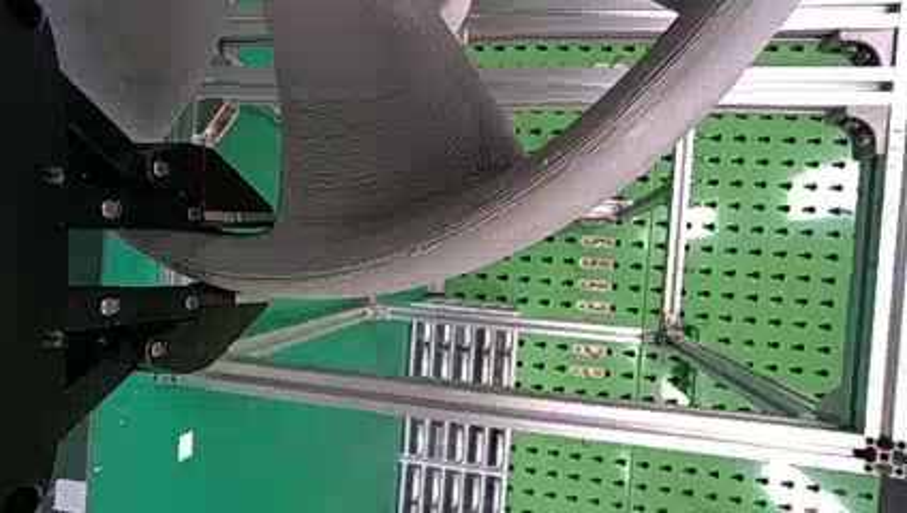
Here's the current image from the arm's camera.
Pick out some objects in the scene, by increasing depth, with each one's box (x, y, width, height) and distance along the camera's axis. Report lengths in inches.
metal roller track: [175, 361, 691, 111]; 10.0 in
metal roller track: [199, 66, 695, 43]; 11.3 in
white paper piece: [178, 432, 17, 30]; 13.5 in
metal roller track: [398, 323, 120, 190]; 38.1 in
green perforated pegboard: [682, 113, 178, 285]; 39.3 in
green perforated pegboard: [640, 344, 119, 69]; 41.0 in
green perforated pegboard: [629, 449, 250, 64]; 41.2 in
green perforated pegboard: [445, 111, 207, 216]; 41.9 in
green perforated pegboard: [466, 41, 385, 27]; 42.7 in
green perforated pegboard: [516, 336, 124, 64]; 42.8 in
green perforated pegboard: [507, 434, 124, 79]; 43.0 in

